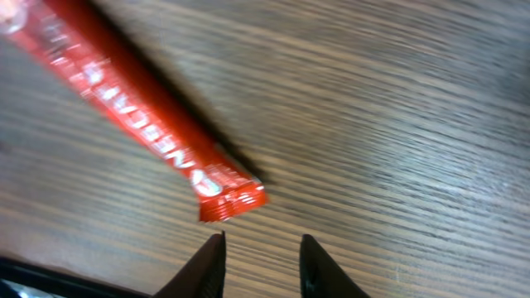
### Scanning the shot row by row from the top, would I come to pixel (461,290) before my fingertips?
No.

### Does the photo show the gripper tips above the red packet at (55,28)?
No.

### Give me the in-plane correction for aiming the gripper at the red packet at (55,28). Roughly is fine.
0.06 m to the left / 0.07 m up.

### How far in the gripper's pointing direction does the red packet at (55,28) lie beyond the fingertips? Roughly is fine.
Roughly 0.01 m.

